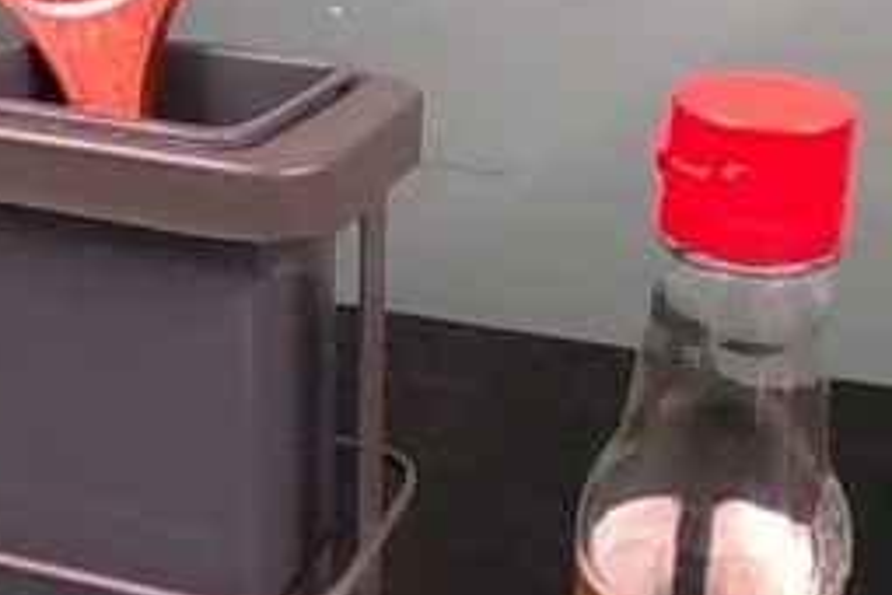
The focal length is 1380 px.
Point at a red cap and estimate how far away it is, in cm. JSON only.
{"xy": [753, 159], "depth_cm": 20.0}
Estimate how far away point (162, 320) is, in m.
0.22
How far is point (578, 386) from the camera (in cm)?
48.1
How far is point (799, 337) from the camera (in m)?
0.21
